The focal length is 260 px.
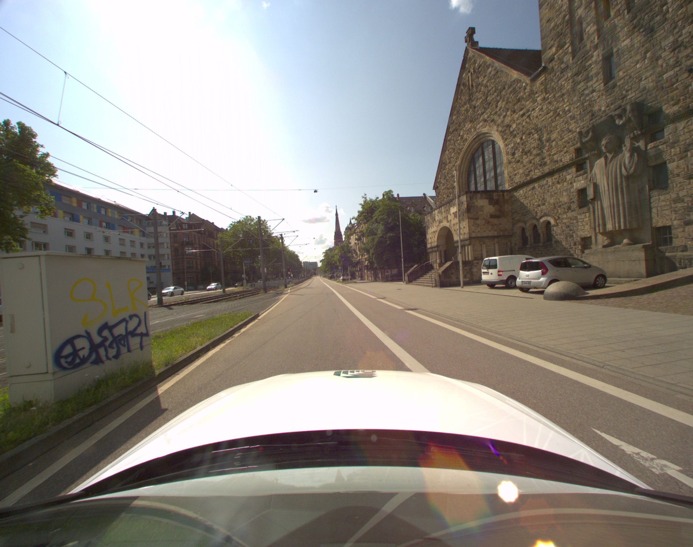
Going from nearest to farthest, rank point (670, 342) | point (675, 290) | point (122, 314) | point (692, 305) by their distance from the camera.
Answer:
point (122, 314) → point (670, 342) → point (692, 305) → point (675, 290)

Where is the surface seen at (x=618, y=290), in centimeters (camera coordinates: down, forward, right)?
(63, 895, 922)

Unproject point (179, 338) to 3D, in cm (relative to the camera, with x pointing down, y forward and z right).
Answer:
(156, 612, -405)

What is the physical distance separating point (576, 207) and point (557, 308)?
1044 cm

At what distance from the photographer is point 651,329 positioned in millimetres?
5324

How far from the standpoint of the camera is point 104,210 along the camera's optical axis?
52629 mm

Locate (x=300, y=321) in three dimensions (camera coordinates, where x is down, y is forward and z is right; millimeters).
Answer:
(1663, 8795, -1737)

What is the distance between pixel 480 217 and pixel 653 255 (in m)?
9.27

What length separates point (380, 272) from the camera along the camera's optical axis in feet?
113

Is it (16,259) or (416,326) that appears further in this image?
(416,326)

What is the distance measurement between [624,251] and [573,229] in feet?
10.5

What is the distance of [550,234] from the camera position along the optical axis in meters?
17.1

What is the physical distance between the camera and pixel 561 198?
51.6 feet

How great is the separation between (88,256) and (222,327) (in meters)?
3.98

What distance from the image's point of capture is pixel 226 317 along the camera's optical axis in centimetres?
944

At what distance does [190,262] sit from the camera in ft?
220

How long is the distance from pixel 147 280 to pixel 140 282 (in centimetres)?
14

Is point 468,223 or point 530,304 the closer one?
point 530,304

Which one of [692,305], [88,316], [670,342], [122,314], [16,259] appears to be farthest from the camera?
[692,305]

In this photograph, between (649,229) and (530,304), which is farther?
(649,229)

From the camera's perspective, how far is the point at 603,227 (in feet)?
43.0

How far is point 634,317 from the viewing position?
6256 millimetres

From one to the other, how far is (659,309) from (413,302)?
25.2 feet
